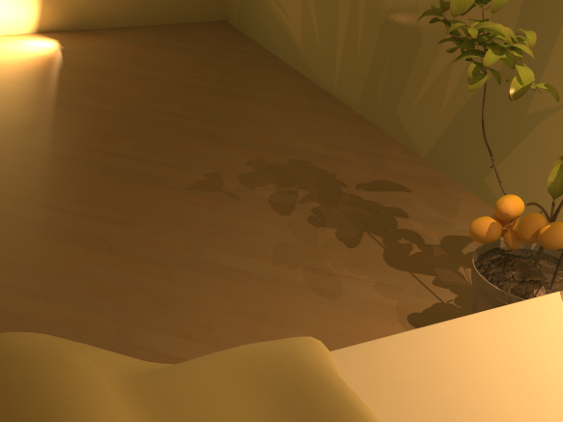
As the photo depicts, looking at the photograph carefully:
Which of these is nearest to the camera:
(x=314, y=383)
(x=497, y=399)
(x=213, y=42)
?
(x=314, y=383)

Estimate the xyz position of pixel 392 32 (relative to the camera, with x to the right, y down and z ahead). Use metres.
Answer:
(0.37, -0.60, 2.91)

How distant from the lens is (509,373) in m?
1.25

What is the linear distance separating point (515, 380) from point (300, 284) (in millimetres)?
936

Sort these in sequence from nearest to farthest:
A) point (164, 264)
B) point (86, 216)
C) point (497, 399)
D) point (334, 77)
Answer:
point (497, 399)
point (164, 264)
point (86, 216)
point (334, 77)

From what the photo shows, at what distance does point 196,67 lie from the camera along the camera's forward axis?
3.48m

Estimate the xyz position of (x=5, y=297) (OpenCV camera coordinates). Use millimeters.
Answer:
(-640, 202, 1975)

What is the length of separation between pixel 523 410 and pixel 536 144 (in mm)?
1340

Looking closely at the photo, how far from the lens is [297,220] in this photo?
242cm

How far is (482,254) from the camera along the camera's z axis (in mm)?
1862

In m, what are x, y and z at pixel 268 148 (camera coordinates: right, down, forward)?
(-0.04, -0.21, 2.84)

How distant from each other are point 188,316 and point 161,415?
910 mm

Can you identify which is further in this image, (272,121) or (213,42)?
(213,42)

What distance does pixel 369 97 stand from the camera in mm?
3094

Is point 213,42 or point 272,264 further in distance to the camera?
point 213,42

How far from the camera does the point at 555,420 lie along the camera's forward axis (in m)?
1.17

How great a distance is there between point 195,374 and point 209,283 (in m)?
0.96

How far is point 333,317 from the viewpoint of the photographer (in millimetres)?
2012

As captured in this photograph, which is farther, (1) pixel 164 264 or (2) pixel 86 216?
(2) pixel 86 216

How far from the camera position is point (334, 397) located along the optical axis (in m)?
1.06

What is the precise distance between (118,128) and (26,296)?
1011 millimetres

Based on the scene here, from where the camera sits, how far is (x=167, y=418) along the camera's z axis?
106 cm

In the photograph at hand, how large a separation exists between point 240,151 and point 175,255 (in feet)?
2.26
